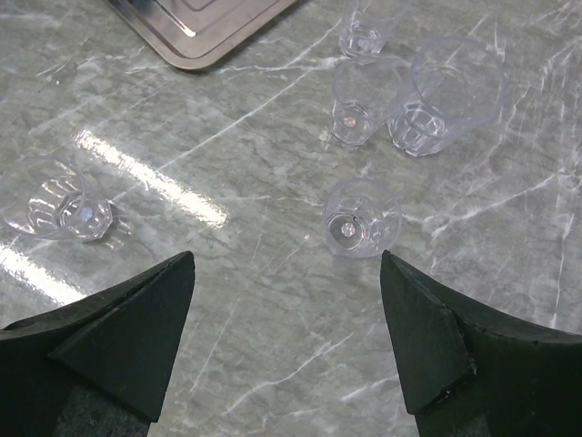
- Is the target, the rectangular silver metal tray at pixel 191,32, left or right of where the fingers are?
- left
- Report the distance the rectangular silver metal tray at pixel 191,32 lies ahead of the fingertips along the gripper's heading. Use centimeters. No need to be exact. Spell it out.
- thirty-two centimetres
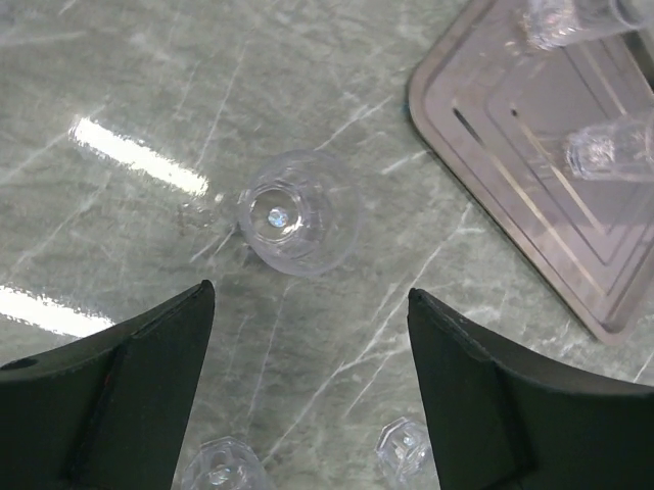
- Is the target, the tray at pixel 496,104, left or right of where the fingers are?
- right
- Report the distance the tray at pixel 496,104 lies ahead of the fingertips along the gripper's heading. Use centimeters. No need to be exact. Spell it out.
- twenty-three centimetres
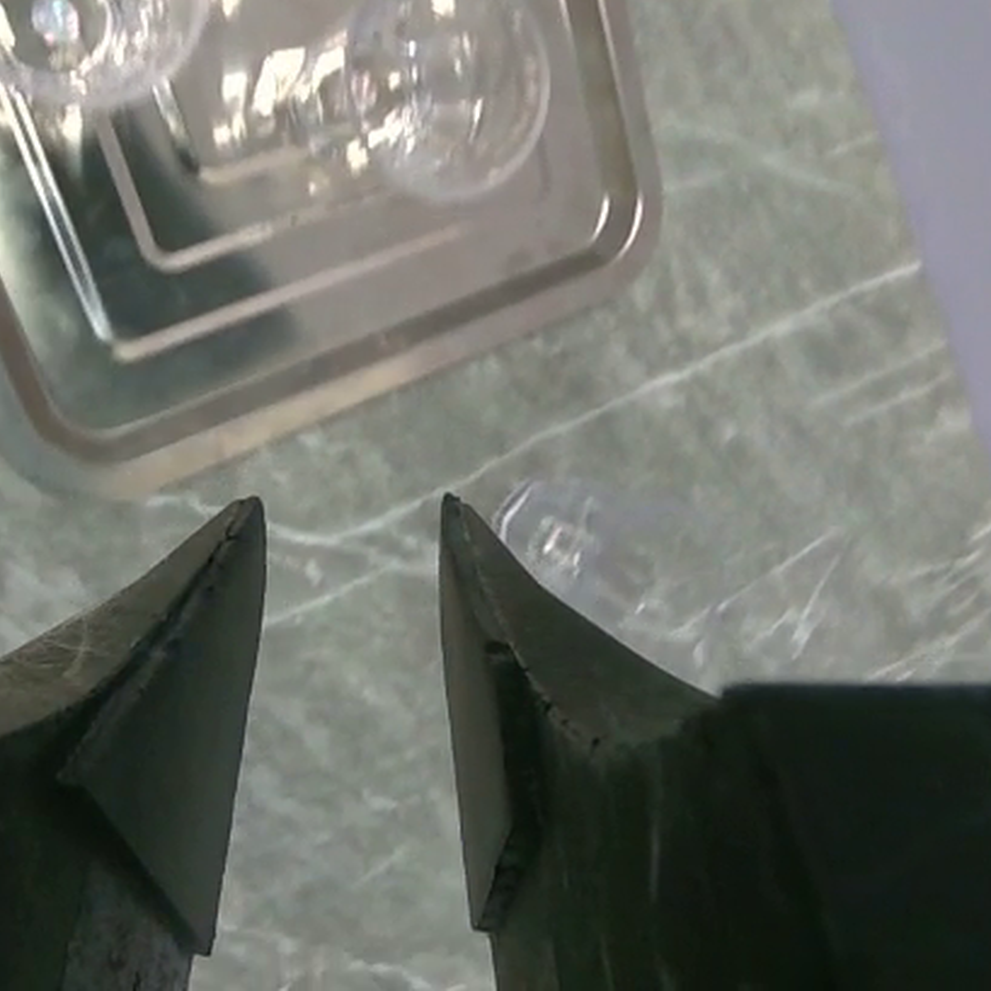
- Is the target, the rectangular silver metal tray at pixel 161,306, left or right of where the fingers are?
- left
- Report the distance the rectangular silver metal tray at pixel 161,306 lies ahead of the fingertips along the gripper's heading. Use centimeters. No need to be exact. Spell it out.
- fourteen centimetres
